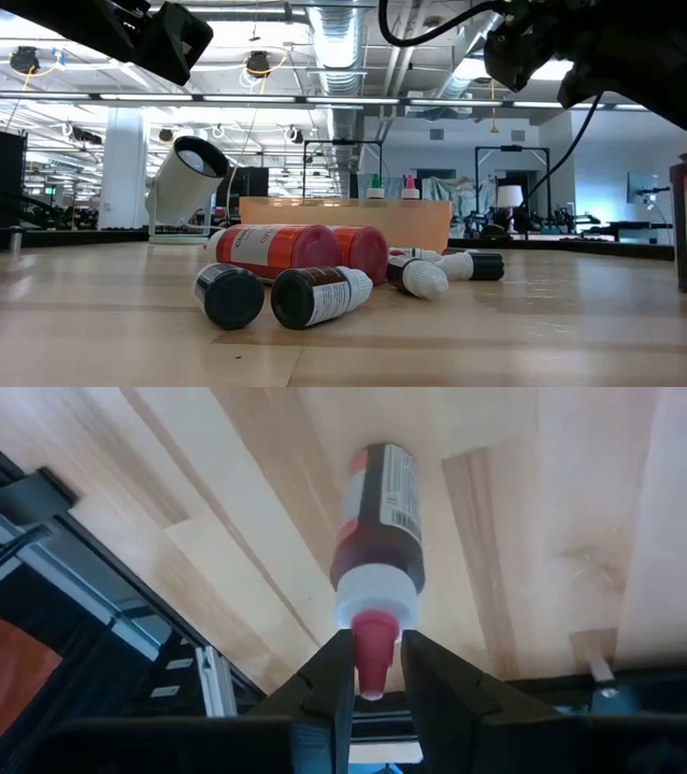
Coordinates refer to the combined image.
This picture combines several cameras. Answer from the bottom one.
How far above or below the gripper's pointing line does the small dark-red bottle @ 375,515 sit in the in-hand camera? A rough figure will do.
Answer:
up by 3 centimetres
How far forward must the end effector still travel before its fingertips draw even with the small dark-red bottle @ 375,515? A rough figure will do.
Answer:
about 3 centimetres
